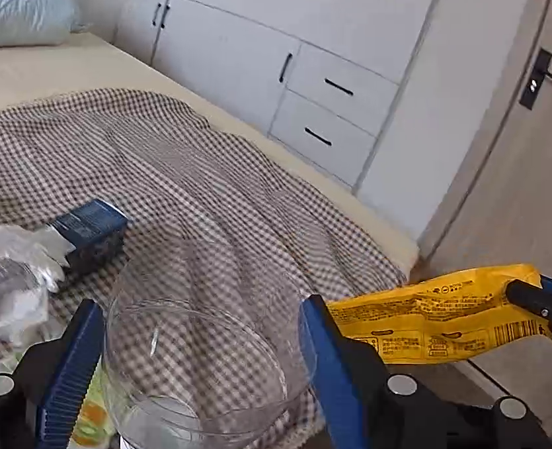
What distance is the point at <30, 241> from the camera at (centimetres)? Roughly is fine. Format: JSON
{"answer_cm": 32}
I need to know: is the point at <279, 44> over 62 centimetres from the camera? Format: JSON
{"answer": true}
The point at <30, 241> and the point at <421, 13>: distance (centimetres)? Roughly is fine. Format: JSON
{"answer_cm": 132}
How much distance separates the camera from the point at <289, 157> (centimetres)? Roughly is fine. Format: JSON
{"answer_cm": 104}
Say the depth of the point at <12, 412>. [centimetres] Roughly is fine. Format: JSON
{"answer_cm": 6}
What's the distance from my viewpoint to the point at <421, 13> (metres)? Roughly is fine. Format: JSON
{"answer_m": 1.16}
